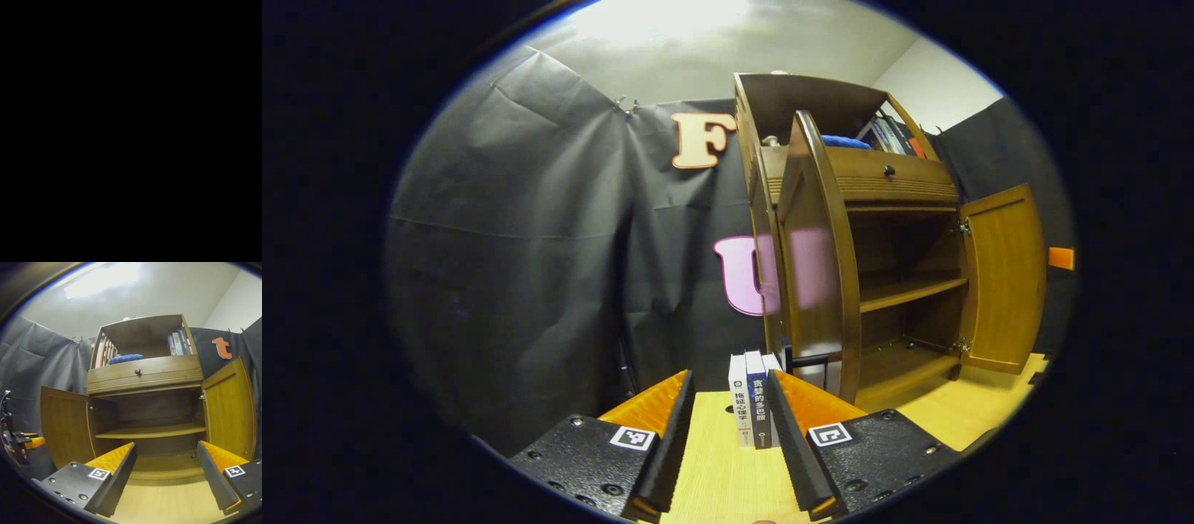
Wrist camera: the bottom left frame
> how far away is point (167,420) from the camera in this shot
75.8cm.
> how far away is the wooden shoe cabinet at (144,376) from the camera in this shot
48.9cm.
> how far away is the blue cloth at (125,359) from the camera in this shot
55.9cm.
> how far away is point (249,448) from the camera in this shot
11.3cm.
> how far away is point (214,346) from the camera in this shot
76.8cm.
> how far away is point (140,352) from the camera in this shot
93.3cm.
